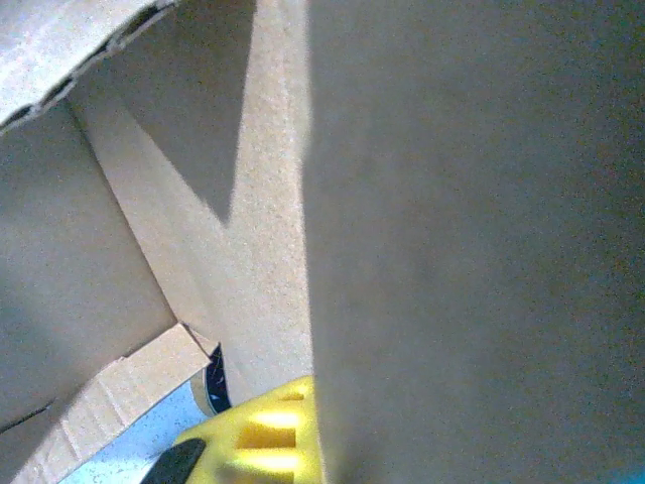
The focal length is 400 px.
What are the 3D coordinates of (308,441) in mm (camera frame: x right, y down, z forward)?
(-2, 31, 62)

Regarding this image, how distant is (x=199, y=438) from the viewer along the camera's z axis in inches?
2.50

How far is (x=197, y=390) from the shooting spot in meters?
0.42

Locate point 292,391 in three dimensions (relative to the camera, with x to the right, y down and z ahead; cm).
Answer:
(-0.6, 3.0, 8.1)

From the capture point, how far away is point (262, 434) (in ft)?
0.24

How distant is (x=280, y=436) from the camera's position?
0.07 meters

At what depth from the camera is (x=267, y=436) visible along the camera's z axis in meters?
0.07

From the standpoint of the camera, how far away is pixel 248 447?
0.228ft

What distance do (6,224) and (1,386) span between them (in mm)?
113

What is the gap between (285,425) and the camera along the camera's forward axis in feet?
0.23

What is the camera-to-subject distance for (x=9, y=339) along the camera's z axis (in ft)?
0.90

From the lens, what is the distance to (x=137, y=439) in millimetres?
371

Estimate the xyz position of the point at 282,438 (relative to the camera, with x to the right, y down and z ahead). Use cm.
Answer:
(-0.8, 3.6, 7.3)
